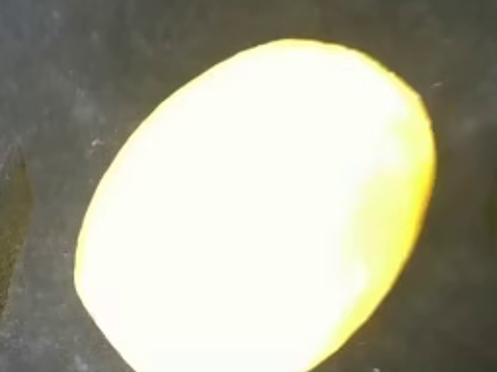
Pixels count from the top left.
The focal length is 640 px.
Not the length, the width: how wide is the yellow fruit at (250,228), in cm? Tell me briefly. About 7.8 cm.
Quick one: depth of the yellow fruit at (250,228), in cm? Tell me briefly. About 11.8 cm.
